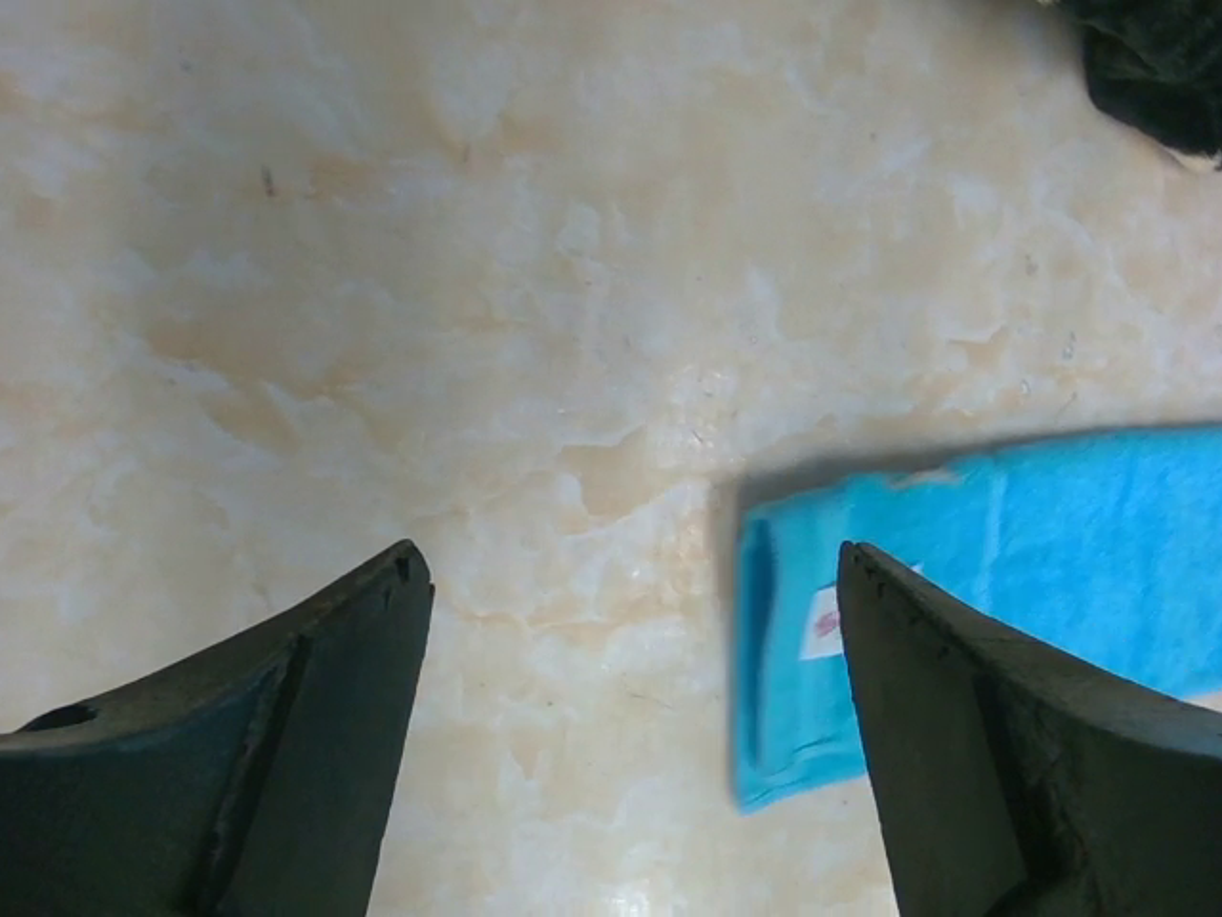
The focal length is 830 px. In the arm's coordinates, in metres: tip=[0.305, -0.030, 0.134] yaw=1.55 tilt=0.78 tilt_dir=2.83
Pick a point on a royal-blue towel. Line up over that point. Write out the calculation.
Royal-blue towel: pixel (1205, 554)
Spot straight below the gripper: (529, 472)
Gap right in the image ≈ 0.294 m
Gap up in the image ≈ -0.047 m
Image right, in the arm's axes = (cos(yaw), sin(yaw)) = (cos(1.55), sin(1.55)) = (0.021, 1.000)
Image up, in the arm's axes = (-sin(yaw), cos(yaw)) = (-1.000, 0.021)
Move = gap right · image right + gap up · image up = 0.294 · (0.021, 1.000) + (-0.047) · (-1.000, 0.021) = (0.053, 0.293) m
Target = tip + move = (0.305, -0.030) + (0.053, 0.293) = (0.358, 0.263) m
Distance to move = √(0.053² + 0.293²) = 0.298 m
Lined up before the move (within 0.02 m)? 0.298 ≥ 0.02, so no
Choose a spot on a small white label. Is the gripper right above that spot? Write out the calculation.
Small white label: pixel (818, 635)
Spot straight below the gripper: (529, 472)
Gap right in the image ≈ 0.106 m
Gap up in the image ≈ -0.065 m
Image right, in the arm's axes = (cos(yaw), sin(yaw)) = (cos(1.55), sin(1.55)) = (0.021, 1.000)
Image up, in the arm's axes = (-sin(yaw), cos(yaw)) = (-1.000, 0.021)
Move = gap right · image right + gap up · image up = 0.106 · (0.021, 1.000) + (-0.065) · (-1.000, 0.021) = (0.067, 0.105) m
Target = tip + move = (0.305, -0.030) + (0.067, 0.105) = (0.372, 0.075) m
Distance to move = √(0.067² + 0.105²) = 0.125 m
Lined up (within 0.02 m)? 0.125 ≥ 0.02, so no
